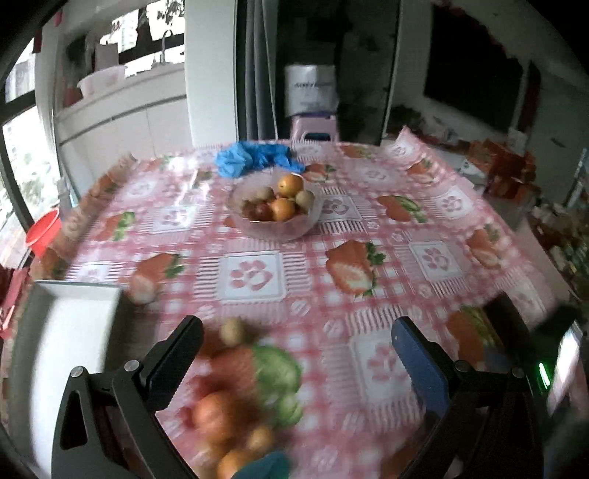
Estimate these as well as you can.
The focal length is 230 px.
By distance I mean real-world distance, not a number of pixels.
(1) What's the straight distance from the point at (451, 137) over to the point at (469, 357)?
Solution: It's about 257.1 cm.
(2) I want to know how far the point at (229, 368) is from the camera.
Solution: Approximately 18.1 cm.
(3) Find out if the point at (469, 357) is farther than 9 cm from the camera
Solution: yes
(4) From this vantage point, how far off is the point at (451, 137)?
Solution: That's 180.6 cm.
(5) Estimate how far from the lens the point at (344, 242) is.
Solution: Looks like 30.1 cm.
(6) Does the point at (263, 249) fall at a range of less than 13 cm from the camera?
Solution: no
